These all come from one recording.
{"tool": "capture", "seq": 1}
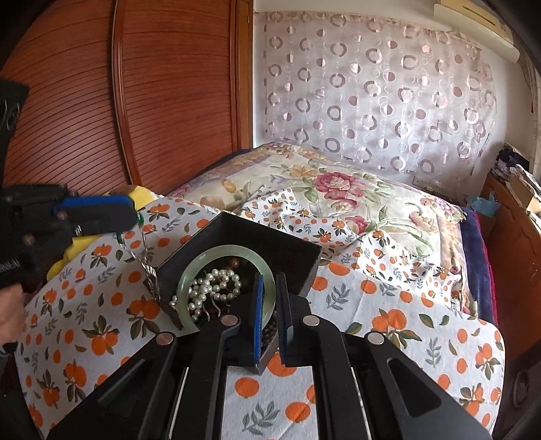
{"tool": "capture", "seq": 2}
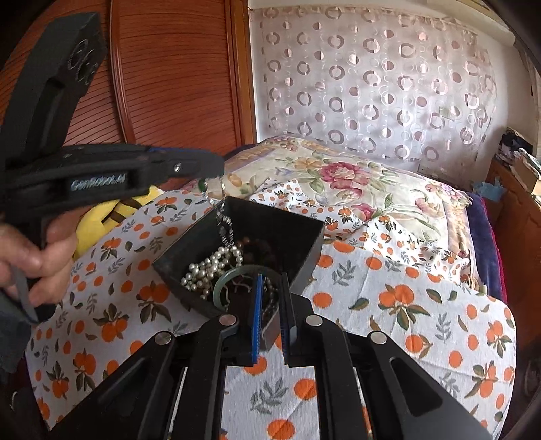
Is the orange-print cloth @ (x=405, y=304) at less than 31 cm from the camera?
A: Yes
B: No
A
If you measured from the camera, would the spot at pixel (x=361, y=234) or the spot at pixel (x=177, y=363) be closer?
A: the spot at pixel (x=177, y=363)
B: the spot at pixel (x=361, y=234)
A
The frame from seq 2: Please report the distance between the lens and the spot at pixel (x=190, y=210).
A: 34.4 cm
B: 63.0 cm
A
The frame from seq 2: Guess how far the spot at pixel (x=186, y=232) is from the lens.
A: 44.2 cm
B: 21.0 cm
B
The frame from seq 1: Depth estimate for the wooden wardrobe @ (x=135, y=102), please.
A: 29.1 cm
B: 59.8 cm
B
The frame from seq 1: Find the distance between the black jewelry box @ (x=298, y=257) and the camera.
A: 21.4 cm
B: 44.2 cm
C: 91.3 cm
A
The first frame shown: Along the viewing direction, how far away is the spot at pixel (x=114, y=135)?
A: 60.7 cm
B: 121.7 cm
A
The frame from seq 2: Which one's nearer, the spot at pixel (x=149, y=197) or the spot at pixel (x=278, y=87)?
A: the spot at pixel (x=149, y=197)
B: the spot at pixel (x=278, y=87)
A
